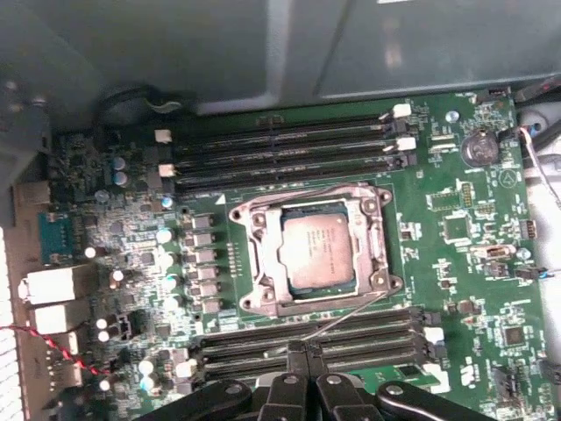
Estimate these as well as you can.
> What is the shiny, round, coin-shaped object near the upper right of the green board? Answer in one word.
Battery
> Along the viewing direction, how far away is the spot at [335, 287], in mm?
216 mm
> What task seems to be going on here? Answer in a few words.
Working on a CPU socket
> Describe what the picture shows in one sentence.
A black gripper reaches in from the bottom edge over a green computer motherboard with a silver processor in its socket, black memory slots on two sides of it, and grey metal panels around it.
